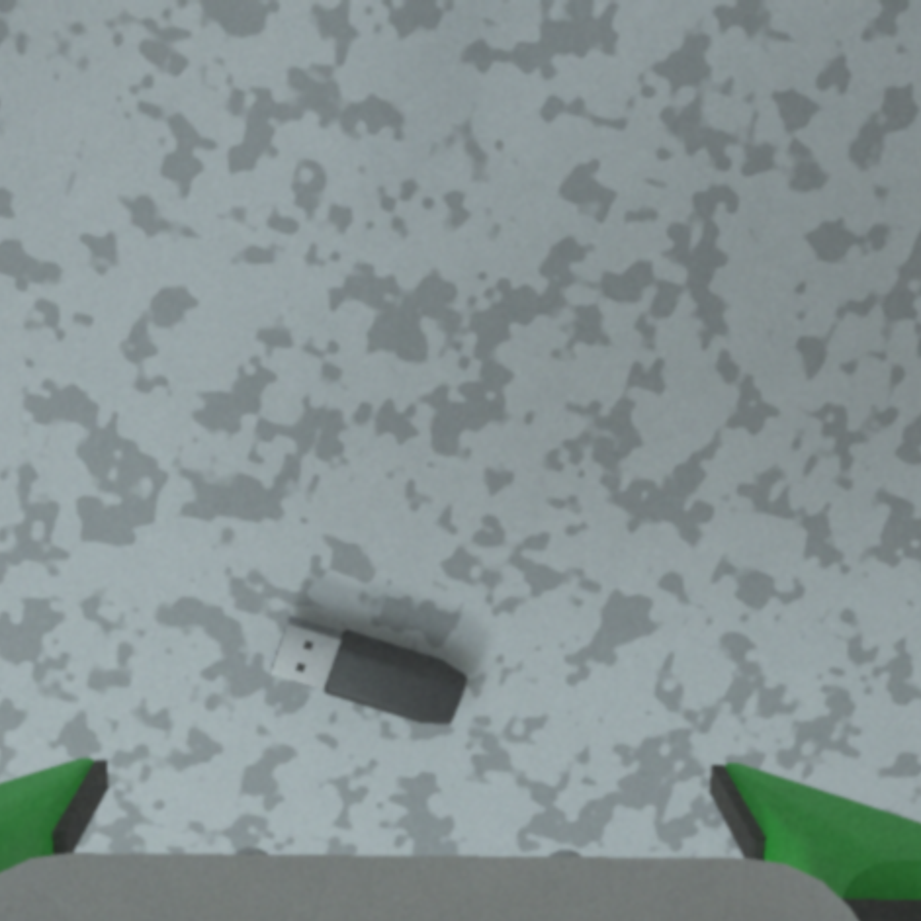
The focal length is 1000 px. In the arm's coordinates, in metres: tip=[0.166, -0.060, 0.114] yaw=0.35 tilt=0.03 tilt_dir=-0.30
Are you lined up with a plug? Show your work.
Plug: pixel (370, 671)
Where the gripper would land: (402, 630)
Error right in the image ≈ -0.007 m
Error up in the image ≈ -0.006 m
Image right, in the arm's axes = (cos(yaw), sin(yaw)) = (cos(0.35), sin(0.35)) = (0.939, 0.343)
Image up, in the arm's axes = (-sin(yaw), cos(yaw)) = (-0.343, 0.939)
Move = error right × image right + error up × image up = -0.007 × (0.939, 0.343) + (-0.006) × (-0.343, 0.939) = (-0.005, -0.008) m
Goal = tip + move = (0.166, -0.060) + (-0.005, -0.008) = (0.161, -0.068) m
Length of the move = √((-0.005)² + (-0.008)²) = 0.009 m
Lined up (within 0.02 m)? 0.009 < 0.02, so yes
